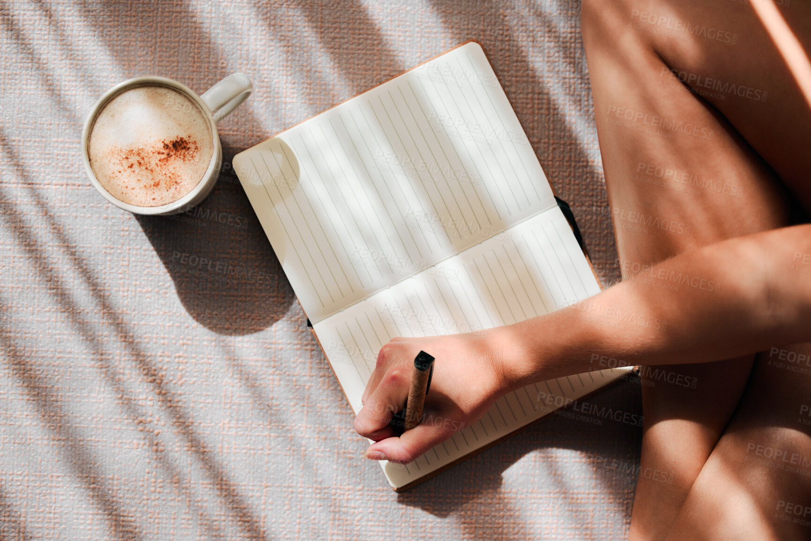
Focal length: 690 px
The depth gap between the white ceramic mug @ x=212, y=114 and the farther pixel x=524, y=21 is 3.2 in.
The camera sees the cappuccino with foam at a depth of 17.7 in.
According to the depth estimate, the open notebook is 19.6 in from the camera.
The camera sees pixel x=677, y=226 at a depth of 17.6 in.
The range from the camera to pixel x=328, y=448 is 20.2 in.
